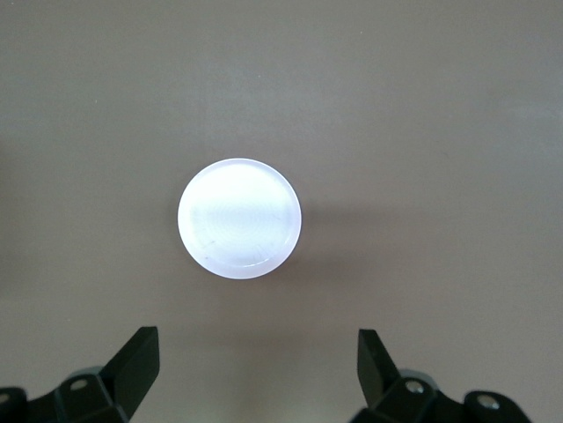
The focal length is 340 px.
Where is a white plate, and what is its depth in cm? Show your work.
Pixel: (239, 211)
Opposite edges: (178, 218), (300, 218)
Size in pixels = 300 − 178 = 122 px
True size ≈ 18.4 cm
Distance = focal length × true size / size in pixels = 340 × 18.4 / 122 = 51.3 cm
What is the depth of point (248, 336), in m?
0.56
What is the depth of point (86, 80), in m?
0.49
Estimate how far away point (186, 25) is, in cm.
48.5
